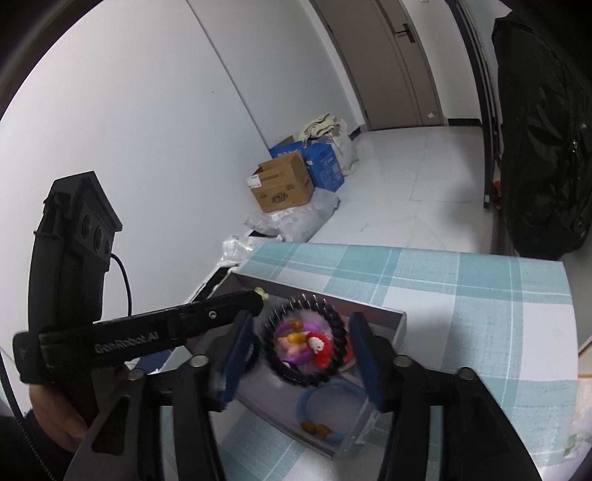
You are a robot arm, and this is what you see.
**Question:** Does the width of the box at pixel (280, 184) fall short of 0.1 m?
A. Yes
B. No
**Answer:** B

**Question:** i want the white plastic bag at pixel (296, 224) where the box at pixel (280, 184) is. how far left/right, up/down and forward/back in camera terms?
A. 0.077 m to the right, 0.196 m down, 0.016 m forward
B. 0.077 m to the right, 0.196 m up, 0.016 m forward
C. 0.077 m to the left, 0.196 m down, 0.016 m forward
D. 0.077 m to the left, 0.196 m up, 0.016 m forward
**Answer:** D

